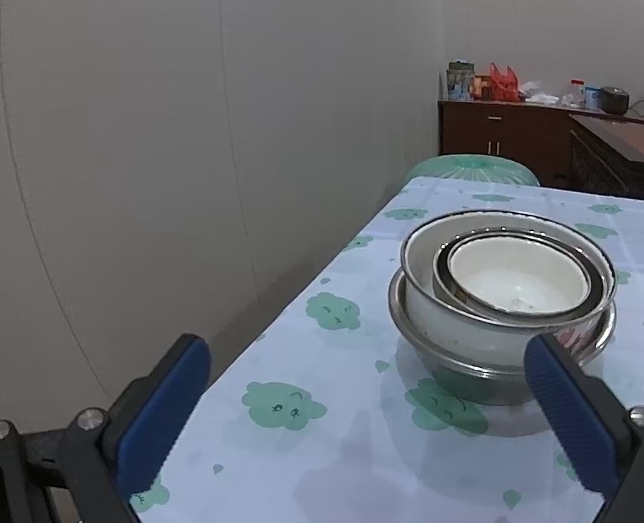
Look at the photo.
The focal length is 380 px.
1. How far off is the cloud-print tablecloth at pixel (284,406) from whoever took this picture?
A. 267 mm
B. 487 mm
A
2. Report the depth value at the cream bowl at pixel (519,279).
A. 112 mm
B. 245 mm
B
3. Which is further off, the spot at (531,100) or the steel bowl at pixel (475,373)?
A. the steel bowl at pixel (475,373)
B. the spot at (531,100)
B
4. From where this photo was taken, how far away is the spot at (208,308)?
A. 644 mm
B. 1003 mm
A
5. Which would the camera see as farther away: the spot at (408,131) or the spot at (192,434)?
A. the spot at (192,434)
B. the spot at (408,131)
B
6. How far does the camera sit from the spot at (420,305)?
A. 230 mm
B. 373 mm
A
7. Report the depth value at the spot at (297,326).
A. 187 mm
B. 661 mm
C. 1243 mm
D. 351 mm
D
